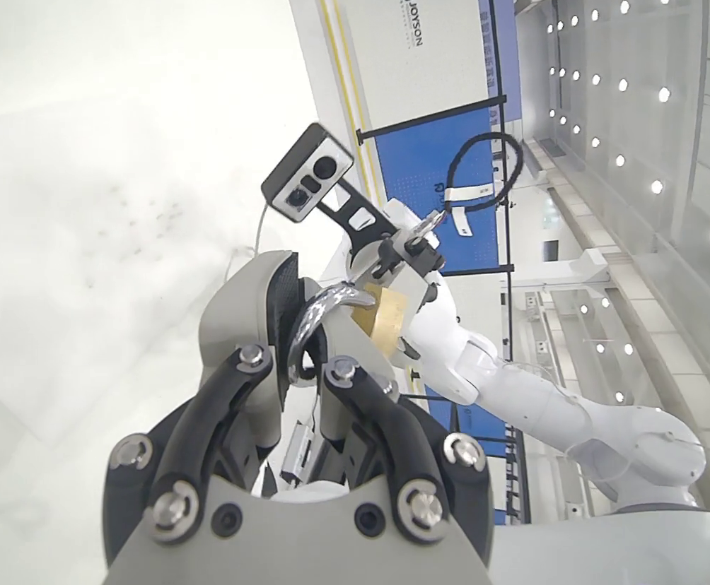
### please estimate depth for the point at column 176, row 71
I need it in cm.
approx. 31.7 cm

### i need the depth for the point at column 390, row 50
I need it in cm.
approx. 241.6 cm

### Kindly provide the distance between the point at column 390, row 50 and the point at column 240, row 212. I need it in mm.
approx. 2617 mm

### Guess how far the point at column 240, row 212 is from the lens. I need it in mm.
approx. 420 mm

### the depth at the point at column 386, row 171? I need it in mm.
approx. 2916 mm

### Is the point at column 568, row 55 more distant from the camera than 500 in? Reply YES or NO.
NO

